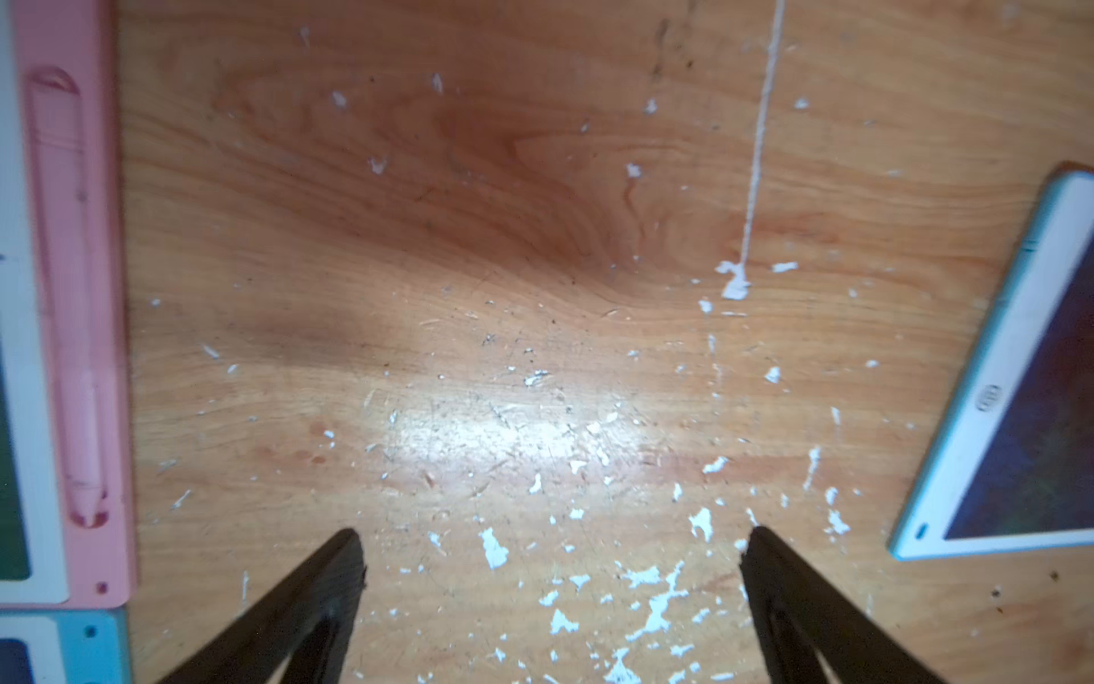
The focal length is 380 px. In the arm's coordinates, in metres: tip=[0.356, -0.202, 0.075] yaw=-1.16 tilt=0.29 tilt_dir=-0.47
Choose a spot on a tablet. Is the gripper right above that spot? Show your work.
Tablet: pixel (1004, 485)
Going straight down, the gripper lands at: (519, 432)
Error right in the picture ~ 0.270 m
Error up in the picture ~ -0.062 m
Picture right, in the arm's axes = (cos(yaw), sin(yaw)) = (cos(-1.16), sin(-1.16)) = (0.399, -0.917)
Picture up, in the arm's axes = (-sin(yaw), cos(yaw)) = (0.917, 0.399)
Move = error right * picture right + error up * picture up = 0.270 * (0.399, -0.917) + (-0.062) * (0.917, 0.399) = (0.051, -0.272) m
Goal = tip + move = (0.356, -0.202) + (0.051, -0.272) = (0.407, -0.474) m
Length of the move = sqrt(0.051**2 + (-0.272)**2) = 0.277 m
Lined up (within 0.02 m)? 0.277 >= 0.02, so no
